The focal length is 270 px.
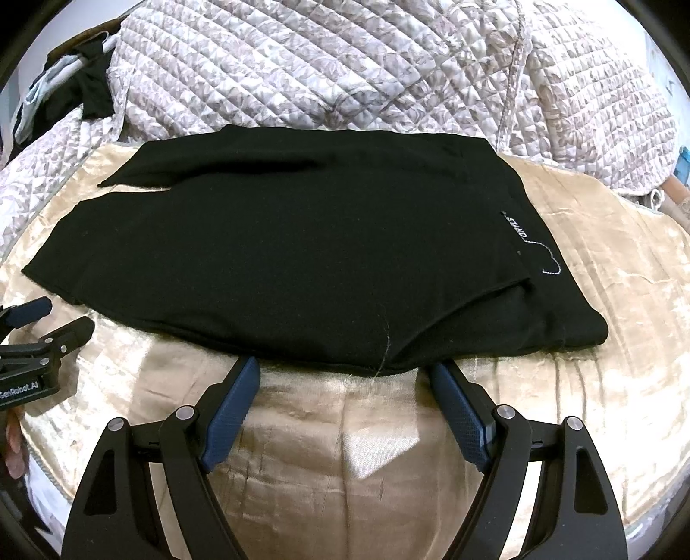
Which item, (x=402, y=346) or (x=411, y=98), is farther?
(x=411, y=98)

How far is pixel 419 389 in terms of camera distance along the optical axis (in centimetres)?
10.2

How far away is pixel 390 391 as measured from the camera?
102 millimetres

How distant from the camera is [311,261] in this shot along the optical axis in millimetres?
132

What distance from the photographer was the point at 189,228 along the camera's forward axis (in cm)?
15.4

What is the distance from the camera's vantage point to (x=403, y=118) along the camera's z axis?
346mm

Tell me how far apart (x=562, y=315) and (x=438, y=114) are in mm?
372

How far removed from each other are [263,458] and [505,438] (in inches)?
3.29

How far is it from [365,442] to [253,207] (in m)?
0.15

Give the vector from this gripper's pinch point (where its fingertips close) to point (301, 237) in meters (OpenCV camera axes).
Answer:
(-0.024, -0.065, 0.015)

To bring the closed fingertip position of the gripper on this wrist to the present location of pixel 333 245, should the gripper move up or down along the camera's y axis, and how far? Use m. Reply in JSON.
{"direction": "up", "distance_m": 0.059}

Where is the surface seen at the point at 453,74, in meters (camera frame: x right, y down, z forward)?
(0.165, -0.322, 0.274)

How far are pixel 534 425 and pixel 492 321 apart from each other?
5.9 centimetres

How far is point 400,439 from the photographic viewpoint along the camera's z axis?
8.7cm

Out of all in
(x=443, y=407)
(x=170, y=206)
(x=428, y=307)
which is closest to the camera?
(x=443, y=407)

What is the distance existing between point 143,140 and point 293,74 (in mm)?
326

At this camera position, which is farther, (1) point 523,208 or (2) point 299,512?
(1) point 523,208

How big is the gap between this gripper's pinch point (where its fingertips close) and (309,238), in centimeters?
6.9

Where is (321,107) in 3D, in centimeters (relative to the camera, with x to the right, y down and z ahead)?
(-3.3, -27.3, 33.1)

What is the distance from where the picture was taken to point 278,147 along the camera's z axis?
218 millimetres

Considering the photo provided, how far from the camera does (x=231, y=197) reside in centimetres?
17.8

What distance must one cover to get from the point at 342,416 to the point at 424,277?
0.07m

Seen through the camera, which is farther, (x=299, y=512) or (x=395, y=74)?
(x=395, y=74)

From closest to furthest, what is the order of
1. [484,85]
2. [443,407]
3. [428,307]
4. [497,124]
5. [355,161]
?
[443,407], [428,307], [355,161], [484,85], [497,124]

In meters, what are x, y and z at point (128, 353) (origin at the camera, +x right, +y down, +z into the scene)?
(-0.122, 0.037, 0.110)

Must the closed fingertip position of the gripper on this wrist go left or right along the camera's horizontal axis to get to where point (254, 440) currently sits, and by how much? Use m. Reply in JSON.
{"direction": "left", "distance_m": 0.036}

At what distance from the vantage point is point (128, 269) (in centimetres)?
13.1
